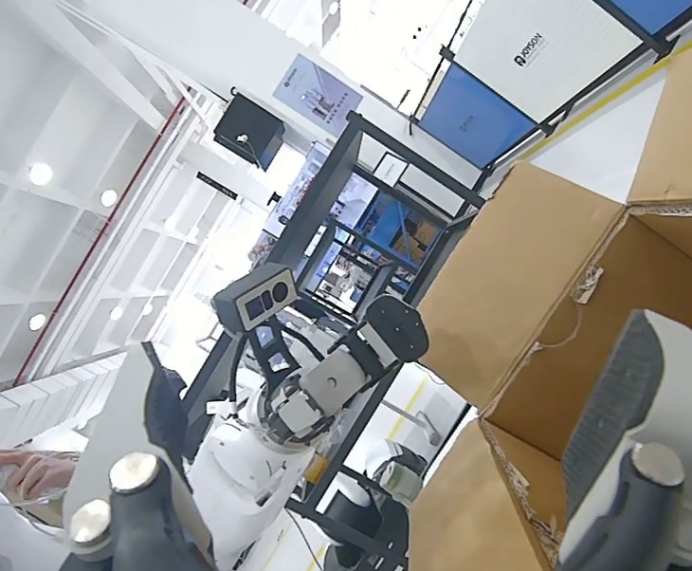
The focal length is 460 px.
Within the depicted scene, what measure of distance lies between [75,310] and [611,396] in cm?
615.7

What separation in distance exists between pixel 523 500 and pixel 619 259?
0.217 metres

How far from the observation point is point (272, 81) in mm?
3711

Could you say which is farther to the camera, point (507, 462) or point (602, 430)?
point (507, 462)

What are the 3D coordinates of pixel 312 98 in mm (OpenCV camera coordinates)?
(-307, -1462, 3727)

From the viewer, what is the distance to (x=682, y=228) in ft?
1.055

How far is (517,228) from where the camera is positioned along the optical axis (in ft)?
1.478

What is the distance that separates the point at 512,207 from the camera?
0.466 m

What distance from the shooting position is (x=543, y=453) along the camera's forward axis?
0.403 meters

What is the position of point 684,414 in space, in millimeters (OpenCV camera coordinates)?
(56, 22, 70)

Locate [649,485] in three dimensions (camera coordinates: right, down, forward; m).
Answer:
(0.046, 0.031, 0.064)

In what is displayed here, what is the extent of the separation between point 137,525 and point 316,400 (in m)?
0.288

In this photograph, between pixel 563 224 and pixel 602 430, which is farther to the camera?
pixel 563 224

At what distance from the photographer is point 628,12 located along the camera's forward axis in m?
2.329

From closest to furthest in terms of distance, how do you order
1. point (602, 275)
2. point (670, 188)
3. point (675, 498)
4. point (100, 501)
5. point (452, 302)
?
point (675, 498)
point (100, 501)
point (670, 188)
point (602, 275)
point (452, 302)

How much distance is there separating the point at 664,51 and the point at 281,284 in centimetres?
297.7

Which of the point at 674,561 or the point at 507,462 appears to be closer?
the point at 674,561

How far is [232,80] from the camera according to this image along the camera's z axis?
3.711 meters

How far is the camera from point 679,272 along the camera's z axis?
14.49 inches

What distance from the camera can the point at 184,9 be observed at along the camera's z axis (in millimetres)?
3624

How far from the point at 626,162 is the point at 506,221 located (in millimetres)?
2077

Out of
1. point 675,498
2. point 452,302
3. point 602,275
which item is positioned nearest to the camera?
point 675,498

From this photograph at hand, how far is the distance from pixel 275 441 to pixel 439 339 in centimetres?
19.0
